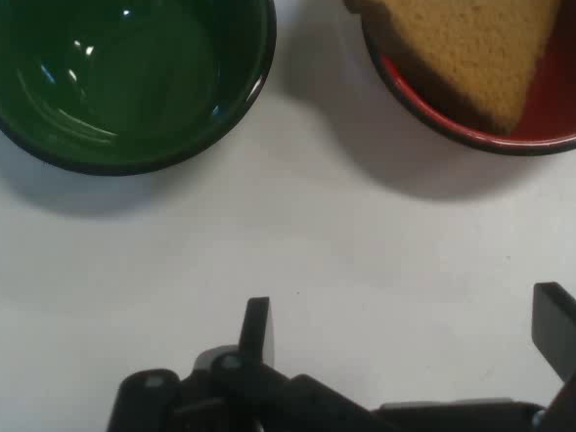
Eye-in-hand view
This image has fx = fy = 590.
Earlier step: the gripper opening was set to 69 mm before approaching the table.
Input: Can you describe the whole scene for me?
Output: A green bowl with nothing in it and a red bowl holding a piece of bread sit on a white surface, both partly cut off by the top of the view. Dark gripper parts reach in from the bottom edge.
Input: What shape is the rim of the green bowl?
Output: Round, like a circle
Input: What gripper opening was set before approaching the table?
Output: The gripper opening was set to 69 mm.
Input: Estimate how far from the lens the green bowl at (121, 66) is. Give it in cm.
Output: About 35.2 cm from the camera.
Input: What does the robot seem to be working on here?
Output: It seems to be handling bread and bowls on a table, perhaps moving the bread from one bowl to another.
